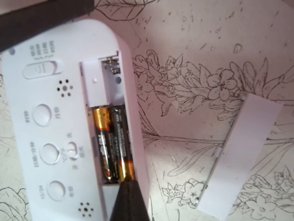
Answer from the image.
The longest visible dimension of the flat white rectangular cover at pixel (240, 155) is 3.8 inches.
